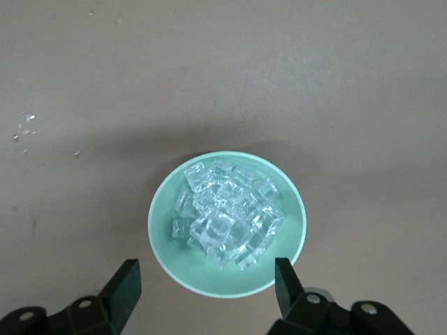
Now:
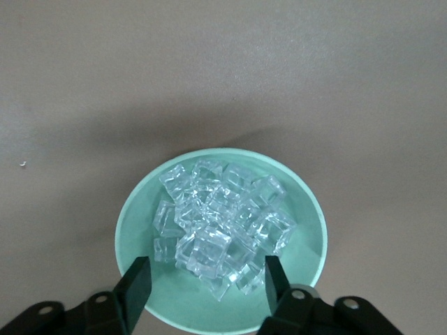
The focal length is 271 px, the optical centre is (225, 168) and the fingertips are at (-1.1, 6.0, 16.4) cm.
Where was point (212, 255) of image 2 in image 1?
[219, 231]
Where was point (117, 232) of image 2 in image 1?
[150, 210]
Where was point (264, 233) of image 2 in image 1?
[259, 222]
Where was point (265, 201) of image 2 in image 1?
[262, 195]
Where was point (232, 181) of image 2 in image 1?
[239, 178]
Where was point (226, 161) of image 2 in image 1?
[235, 163]
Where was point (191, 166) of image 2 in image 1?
[208, 165]
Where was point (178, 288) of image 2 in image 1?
[189, 260]
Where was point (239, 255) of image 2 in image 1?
[238, 237]
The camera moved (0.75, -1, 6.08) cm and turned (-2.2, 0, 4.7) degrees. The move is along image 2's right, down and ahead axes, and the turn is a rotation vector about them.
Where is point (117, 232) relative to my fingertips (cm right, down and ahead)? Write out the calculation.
Match in image 1: (150, 210)
Lens distortion: small
Corrected for the turn = (150, 210) rotated by (2.2, 0, -4.7) degrees = (154, 205)
Parallax in x = 154 − 117 = 37 px
Pixels from centre = 154 − 225 = -71 px
Depth = (focal length × move right − pixels from centre × move ahead) ÷ parallax = (271 × 0.75 − (-71) × 6.08) ÷ 37 = (203.25 − (-431.68)) ÷ 37 = 634.93 ÷ 37 = 17.2 cm
Right of the camera = (x − centre x) × depth ÷ focal length = (117 − 225) × 17.2 ÷ 271 = -6.9 cm
Down from the camera = (y − centre y) × depth ÷ focal length = (232 − 168) × 17.2 ÷ 271 = 4.1 cm
Offset = (right, down, depth) − fingertips = (-6.9, 4.1, 17.2) − (-1.1, 6.0, 16.4) = (-5.8, -1.9, 0.8) cm
Between the fingers? no
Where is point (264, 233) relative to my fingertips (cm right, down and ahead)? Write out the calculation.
Match in image 1: (259, 222)
Lens distortion: small
Corrected for the turn = (259, 222) rotated by (2.2, 0, -4.7) degrees = (263, 208)
Parallax in y = 208 − 233 = -25 px
Pixels from centre = 208 − 168 = 40 px
Depth = (focal length × move down − pixels from centre × move ahead) ÷ parallax = (271 × (-1) − 40 × 6.08) ÷ (-25) = (-271 − 243.2) ÷ (-25) = -514.2 ÷ (-25) = 20.6 cm
Right of the camera = (x − centre x) × depth ÷ focal length = (264 − 225) × 20.6 ÷ 271 = 3.0 cm
Down from the camera = (y − centre y) × depth ÷ focal length = (233 − 168) × 20.6 ÷ 271 = 4.9 cm
Offset = (right, down, depth) − fingertips = (3.0, 4.9, 20.6) − (-1.1, 6.0, 16.4) = (4.1, -1.1, 4.2) cm
Between the fingers? no
